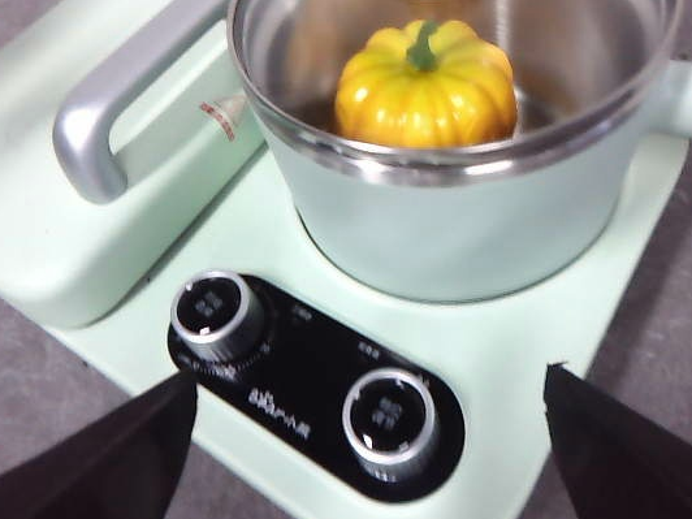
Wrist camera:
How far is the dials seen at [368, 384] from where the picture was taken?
about 20.9 centimetres
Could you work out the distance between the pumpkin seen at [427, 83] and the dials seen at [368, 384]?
about 12.0 centimetres
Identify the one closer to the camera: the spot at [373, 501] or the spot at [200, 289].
the spot at [373, 501]
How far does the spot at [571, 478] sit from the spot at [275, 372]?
about 14.8 centimetres
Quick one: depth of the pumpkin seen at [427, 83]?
about 23.4 centimetres
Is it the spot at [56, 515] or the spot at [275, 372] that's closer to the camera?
the spot at [56, 515]
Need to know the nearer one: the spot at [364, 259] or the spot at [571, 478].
the spot at [571, 478]
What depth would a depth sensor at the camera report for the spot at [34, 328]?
about 34.0 centimetres
